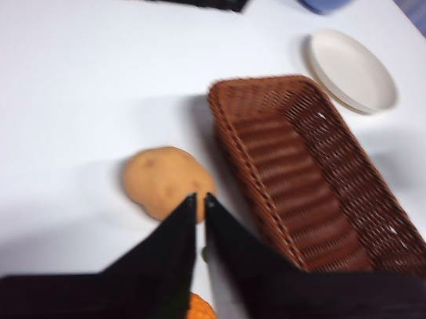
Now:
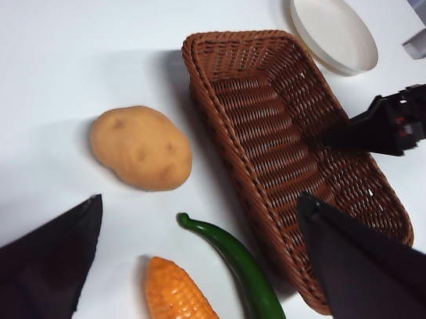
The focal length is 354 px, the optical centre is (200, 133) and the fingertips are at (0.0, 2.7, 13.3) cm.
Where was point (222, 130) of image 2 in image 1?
[244, 168]
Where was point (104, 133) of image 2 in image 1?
[136, 171]
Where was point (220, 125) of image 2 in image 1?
[241, 163]
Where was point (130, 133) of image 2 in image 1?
[160, 171]
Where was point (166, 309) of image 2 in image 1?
out of view
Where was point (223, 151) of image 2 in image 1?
[245, 188]
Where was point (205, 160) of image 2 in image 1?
[228, 197]
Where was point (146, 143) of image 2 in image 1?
[174, 181]
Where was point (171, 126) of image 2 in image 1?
[196, 164]
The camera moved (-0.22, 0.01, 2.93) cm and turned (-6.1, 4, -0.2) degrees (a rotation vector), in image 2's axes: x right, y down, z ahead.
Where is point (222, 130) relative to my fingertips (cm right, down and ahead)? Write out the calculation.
In image 1: (244, 168)
Lens distortion: small
With the camera's turn undone = (244, 168) rotated by (6.1, -4, 0.2) degrees = (219, 130)
Disparity in x = 219 - 222 = -3 px, too small to triangulate
Depth ≈ 32.9 cm
Right of the camera = (x - centre x) * depth / focal length = (222 - 200) * 32.9 / 354 = 2.0 cm
Down from the camera = (y - centre y) * depth / focal length = (130 - 133) * 32.9 / 354 = -0.3 cm
From the fingertips = (right, down, depth) - fingertips = (2.0, -0.3, 32.9) - (0.0, 2.7, 13.3) = (2.0, -3.0, 19.6) cm
Between the fingers? no
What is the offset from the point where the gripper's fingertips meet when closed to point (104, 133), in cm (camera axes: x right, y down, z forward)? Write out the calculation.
In image 1: (136, 171)
Lens distortion: small
With the camera's turn undone = (136, 171) rotated by (6.1, -4, 0.2) degrees = (110, 133)
Disparity in x = 110 - 104 = 6 px, too small to triangulate
Depth ≈ 29.7 cm
Right of the camera = (x - centre x) * depth / focal length = (104 - 200) * 29.7 / 354 = -8.1 cm
Down from the camera = (y - centre y) * depth / focal length = (133 - 133) * 29.7 / 354 = 0.0 cm
From the fingertips = (right, down, depth) - fingertips = (-8.1, 0.0, 29.7) - (0.0, 2.7, 13.3) = (-8.1, -2.7, 16.4) cm
Between the fingers? no
